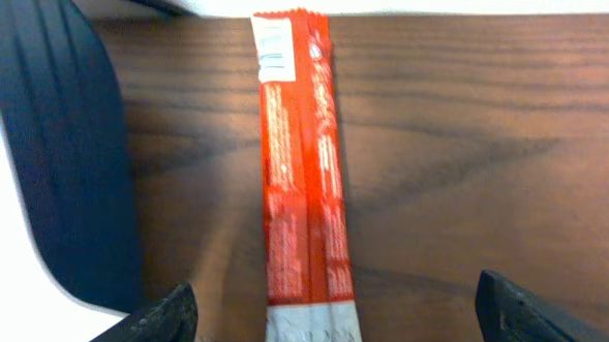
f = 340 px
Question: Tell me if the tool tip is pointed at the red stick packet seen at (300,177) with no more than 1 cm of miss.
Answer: No.

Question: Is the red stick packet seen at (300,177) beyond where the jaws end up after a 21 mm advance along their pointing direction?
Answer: Yes.

